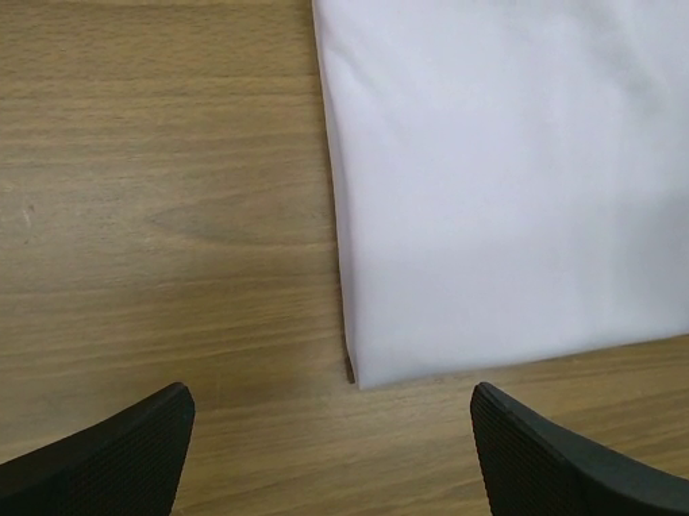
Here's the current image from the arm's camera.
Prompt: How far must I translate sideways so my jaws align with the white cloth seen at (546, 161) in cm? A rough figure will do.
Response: From here, 10cm to the right.

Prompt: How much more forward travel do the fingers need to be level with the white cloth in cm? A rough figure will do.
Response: About 13cm along the axis.

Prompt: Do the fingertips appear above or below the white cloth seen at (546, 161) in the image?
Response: In the image, the fingertips are below the white cloth seen at (546, 161).

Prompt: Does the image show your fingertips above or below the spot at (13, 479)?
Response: In the image, the fingertips are above the spot at (13, 479).

